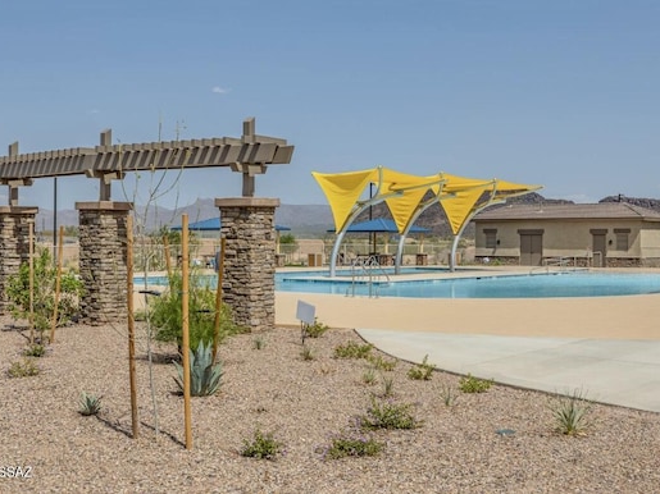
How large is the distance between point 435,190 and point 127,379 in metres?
24.8

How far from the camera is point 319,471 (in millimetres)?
5557

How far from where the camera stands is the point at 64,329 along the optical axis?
13.2 m

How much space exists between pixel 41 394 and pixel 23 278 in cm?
599

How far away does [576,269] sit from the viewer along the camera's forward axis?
36.5 m

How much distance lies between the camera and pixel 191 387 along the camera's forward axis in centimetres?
774

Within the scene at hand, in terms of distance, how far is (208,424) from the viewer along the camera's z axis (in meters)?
6.83

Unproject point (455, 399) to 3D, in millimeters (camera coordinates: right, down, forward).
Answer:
(1300, 1585, 7839)

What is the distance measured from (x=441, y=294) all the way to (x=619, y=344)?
12.6 metres

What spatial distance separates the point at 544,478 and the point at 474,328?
8.31 meters

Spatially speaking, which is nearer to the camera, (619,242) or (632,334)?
(632,334)

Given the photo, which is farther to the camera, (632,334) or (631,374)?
(632,334)

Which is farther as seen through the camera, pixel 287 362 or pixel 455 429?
pixel 287 362

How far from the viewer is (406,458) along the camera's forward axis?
585cm

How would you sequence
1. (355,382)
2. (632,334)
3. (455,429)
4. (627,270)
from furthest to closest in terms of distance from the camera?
(627,270), (632,334), (355,382), (455,429)

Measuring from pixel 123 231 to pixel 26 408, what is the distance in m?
6.92

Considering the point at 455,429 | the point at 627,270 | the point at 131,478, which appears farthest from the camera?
the point at 627,270

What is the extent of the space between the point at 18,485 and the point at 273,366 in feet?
15.0

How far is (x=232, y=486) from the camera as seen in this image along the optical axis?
5211 millimetres

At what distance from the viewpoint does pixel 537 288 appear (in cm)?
2684

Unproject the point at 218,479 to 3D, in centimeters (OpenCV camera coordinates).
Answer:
(-79, 164, 538)

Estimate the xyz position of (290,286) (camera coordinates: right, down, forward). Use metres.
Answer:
(-1.40, 1.38, 26.92)

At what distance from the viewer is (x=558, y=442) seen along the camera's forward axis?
627cm
